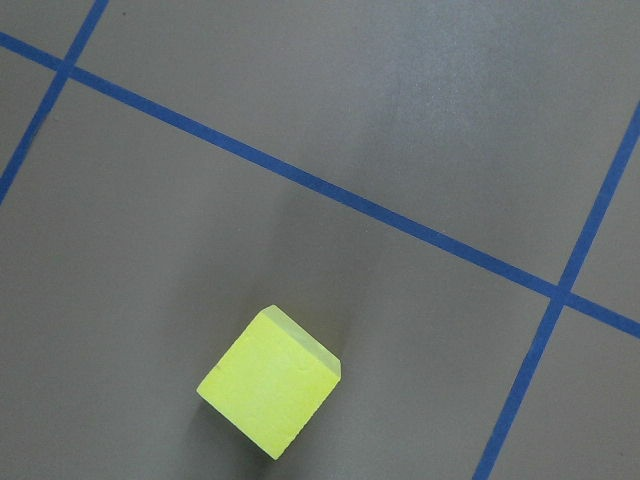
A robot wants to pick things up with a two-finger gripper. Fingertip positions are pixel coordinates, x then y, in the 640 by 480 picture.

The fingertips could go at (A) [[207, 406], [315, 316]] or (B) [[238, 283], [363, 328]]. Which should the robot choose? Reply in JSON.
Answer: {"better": "A", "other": "slips"}

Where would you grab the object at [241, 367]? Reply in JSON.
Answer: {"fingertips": [[225, 330], [324, 416]]}

